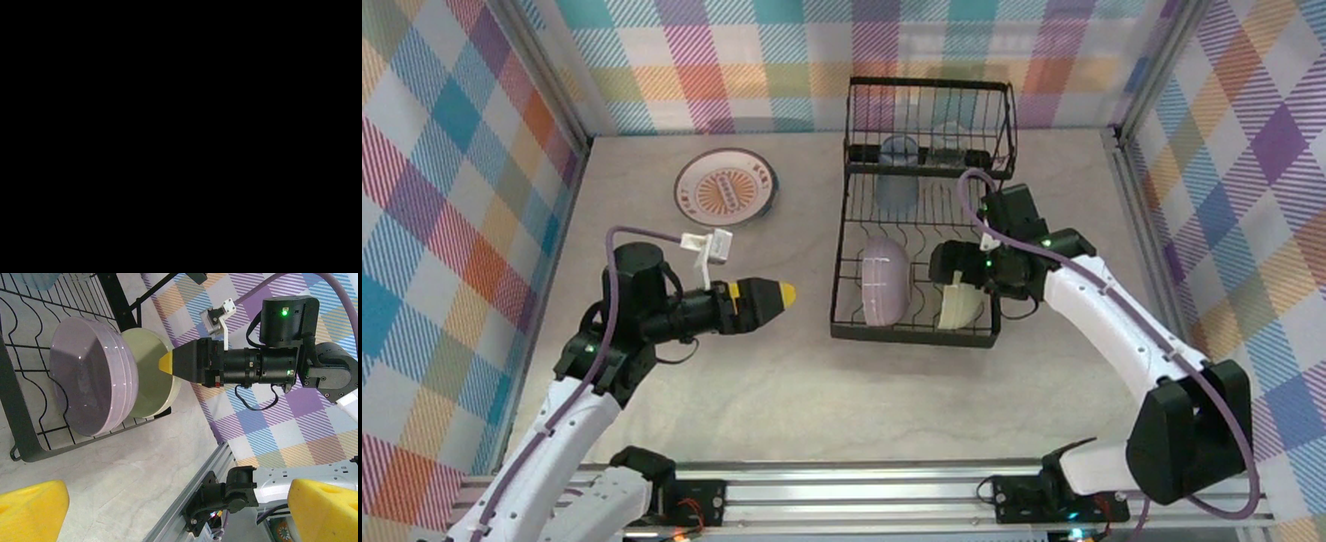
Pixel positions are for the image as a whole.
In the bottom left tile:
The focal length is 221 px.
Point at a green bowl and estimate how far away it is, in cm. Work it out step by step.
Position in the image: (152, 368)
Edge pixels: (147, 330), (156, 415)
Size in pixels = √((156 - 147)² + (415 - 330)²) = 85 px
Actual size ≈ 14.1 cm
Distance from the camera = focal length × actual size / size in pixels = 221 × 14.1 / 85 = 36.7 cm
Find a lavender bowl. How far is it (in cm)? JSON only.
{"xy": [90, 380], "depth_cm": 33.2}
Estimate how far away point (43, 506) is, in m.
0.078
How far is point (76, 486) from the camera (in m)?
0.320
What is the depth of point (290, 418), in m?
0.732
